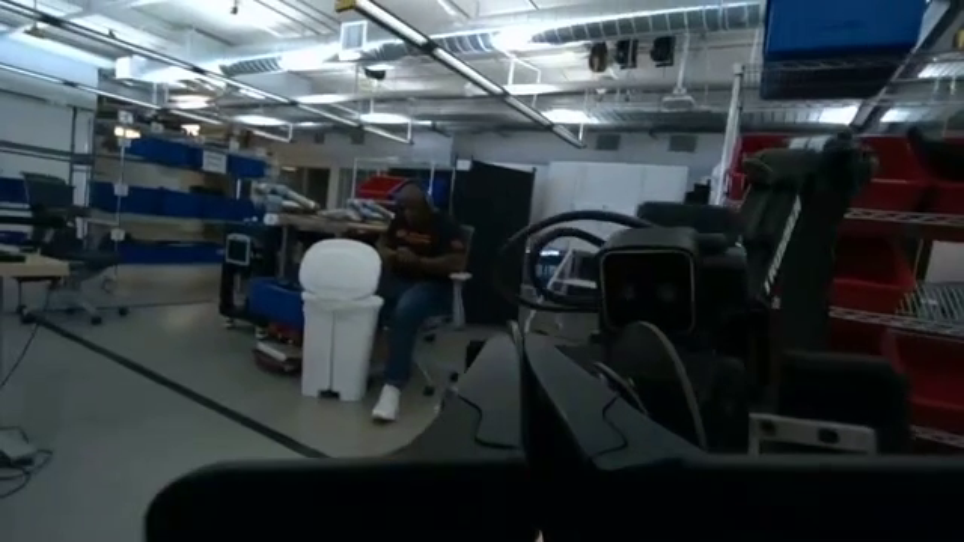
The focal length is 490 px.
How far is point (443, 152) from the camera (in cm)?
558.1
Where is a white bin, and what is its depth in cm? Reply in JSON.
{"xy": [339, 321], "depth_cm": 270.9}
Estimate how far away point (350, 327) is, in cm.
271.0
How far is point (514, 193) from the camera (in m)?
4.39
